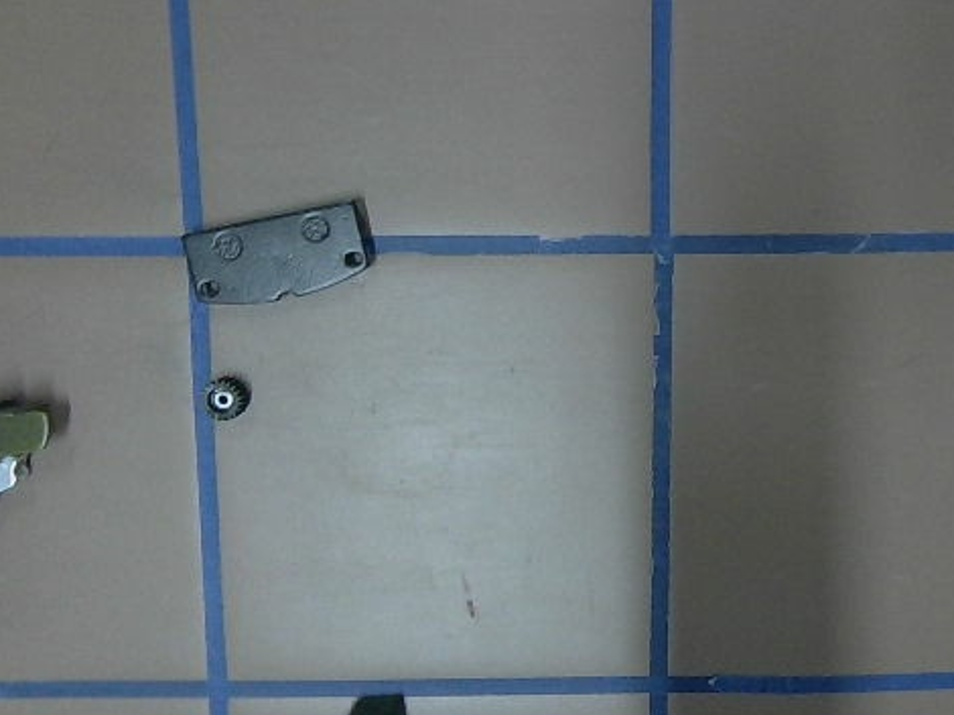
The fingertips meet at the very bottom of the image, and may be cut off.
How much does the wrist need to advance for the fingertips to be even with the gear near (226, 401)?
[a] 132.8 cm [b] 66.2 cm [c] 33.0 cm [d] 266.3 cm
c
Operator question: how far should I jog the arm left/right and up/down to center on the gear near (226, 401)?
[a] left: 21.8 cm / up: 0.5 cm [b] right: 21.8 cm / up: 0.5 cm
a
